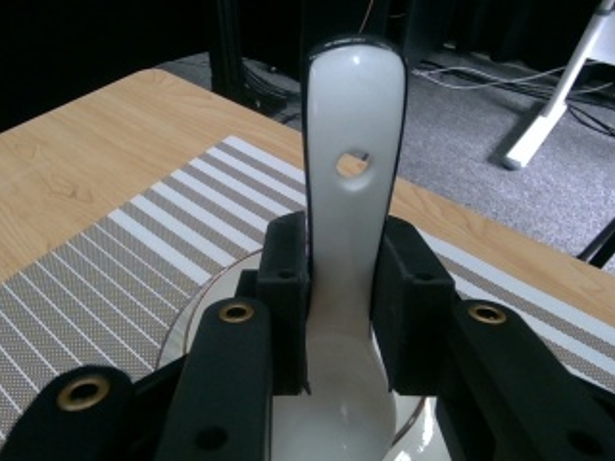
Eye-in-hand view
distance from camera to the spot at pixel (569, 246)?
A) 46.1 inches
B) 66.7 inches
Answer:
A
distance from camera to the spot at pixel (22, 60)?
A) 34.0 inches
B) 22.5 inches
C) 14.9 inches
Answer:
A
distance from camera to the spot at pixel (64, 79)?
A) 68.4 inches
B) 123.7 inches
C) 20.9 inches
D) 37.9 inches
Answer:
D
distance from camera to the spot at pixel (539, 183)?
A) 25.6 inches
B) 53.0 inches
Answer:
B
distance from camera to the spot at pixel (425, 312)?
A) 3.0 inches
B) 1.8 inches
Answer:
A
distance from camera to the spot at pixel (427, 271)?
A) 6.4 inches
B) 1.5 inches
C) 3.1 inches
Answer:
C
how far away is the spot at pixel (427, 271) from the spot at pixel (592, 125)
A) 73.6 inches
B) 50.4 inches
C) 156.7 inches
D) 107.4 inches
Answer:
A
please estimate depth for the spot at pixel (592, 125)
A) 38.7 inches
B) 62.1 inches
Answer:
B
